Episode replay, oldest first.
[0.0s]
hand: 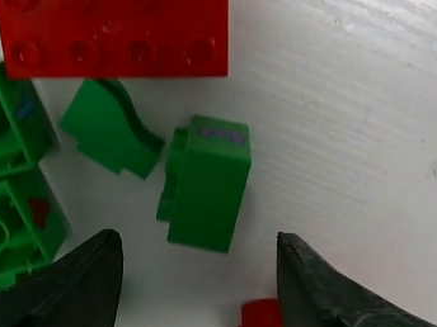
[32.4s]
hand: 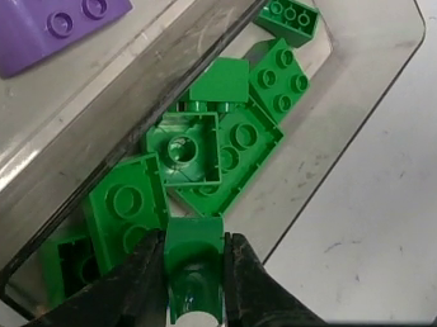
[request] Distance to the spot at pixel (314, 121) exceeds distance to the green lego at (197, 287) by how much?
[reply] It's 0.138 m deeper.
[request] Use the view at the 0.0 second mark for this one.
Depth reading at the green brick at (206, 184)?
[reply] About 0.144 m.
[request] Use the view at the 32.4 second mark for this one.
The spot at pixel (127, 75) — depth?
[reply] It's 0.222 m away.
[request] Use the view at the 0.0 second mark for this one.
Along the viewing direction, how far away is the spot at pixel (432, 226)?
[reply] The depth is 0.181 m.
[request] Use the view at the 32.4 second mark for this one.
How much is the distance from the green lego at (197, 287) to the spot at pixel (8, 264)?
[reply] Around 0.056 m, point to point.
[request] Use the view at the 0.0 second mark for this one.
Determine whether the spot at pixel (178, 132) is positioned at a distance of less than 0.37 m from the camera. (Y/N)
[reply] Y
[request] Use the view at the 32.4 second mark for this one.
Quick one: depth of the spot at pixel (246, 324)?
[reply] Close to 0.080 m.
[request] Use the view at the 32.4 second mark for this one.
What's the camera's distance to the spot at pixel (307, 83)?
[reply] Depth: 0.265 m.
